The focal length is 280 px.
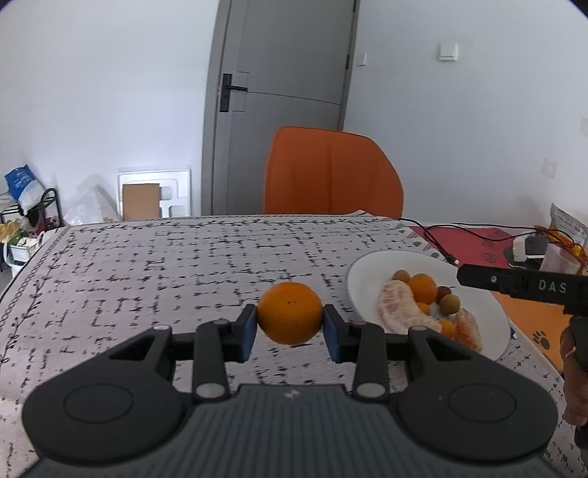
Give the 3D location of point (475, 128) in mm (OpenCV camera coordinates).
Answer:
(674, -432, 768)

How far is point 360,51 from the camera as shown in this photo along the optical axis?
1.360 m

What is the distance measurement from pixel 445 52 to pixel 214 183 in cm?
143.6

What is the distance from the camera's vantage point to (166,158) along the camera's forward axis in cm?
144.3

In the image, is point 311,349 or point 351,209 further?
point 351,209

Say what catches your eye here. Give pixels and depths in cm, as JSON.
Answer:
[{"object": "white plate", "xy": [372, 269], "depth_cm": 32.1}, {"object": "orange chair", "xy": [331, 177], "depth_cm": 80.7}, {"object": "peeled pomelo segment", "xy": [400, 307], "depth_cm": 26.5}]

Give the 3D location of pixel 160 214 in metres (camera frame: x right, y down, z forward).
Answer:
(-0.798, -0.192, 1.522)

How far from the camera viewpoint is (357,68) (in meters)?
1.423

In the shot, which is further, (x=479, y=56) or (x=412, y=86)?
(x=412, y=86)

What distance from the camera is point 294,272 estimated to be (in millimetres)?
339

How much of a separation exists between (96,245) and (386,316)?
15.85 inches

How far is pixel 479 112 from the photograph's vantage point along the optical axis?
735mm

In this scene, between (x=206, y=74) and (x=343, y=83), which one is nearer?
(x=206, y=74)

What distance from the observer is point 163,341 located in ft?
0.264

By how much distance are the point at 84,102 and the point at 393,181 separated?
1.686 m

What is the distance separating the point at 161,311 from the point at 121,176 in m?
1.508

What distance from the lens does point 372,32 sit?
3.971 ft

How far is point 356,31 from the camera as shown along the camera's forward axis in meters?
1.342
